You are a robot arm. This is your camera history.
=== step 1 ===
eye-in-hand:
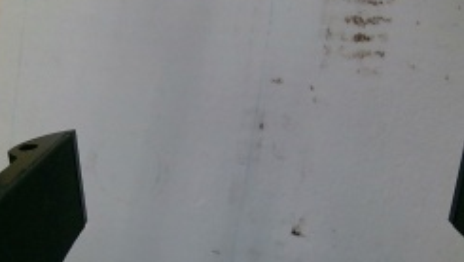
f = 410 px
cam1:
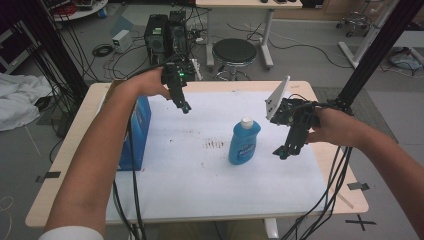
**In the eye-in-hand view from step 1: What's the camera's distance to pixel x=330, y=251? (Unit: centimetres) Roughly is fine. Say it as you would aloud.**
Twenty-eight centimetres.

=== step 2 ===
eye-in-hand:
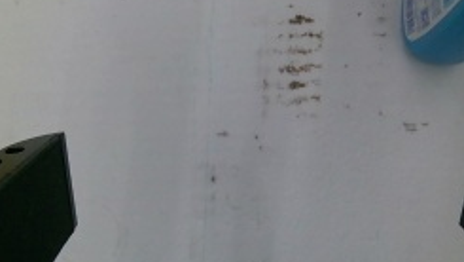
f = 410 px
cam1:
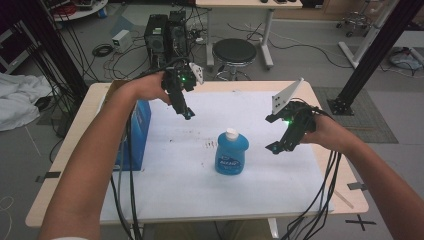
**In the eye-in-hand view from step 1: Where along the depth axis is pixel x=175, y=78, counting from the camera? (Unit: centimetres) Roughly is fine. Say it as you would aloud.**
Twenty-nine centimetres.

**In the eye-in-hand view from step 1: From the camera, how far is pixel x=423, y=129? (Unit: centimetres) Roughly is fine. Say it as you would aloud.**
Twenty-six centimetres.

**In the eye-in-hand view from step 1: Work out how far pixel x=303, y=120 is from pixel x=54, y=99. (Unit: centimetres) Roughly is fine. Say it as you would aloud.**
Eighteen centimetres.

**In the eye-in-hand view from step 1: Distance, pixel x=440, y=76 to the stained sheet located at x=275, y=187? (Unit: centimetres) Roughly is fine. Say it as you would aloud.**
Thirteen centimetres.

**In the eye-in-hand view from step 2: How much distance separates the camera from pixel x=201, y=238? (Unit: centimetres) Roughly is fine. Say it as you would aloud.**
Twenty-eight centimetres.

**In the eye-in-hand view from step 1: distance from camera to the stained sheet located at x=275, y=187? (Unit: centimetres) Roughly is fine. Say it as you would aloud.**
Twenty-eight centimetres.

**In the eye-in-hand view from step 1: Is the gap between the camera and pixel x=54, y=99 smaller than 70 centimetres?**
Yes.

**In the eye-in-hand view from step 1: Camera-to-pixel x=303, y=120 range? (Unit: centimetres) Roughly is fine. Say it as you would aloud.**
Twenty-seven centimetres.

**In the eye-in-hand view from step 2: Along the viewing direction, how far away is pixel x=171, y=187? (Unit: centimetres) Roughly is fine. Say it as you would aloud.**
Twenty-nine centimetres.

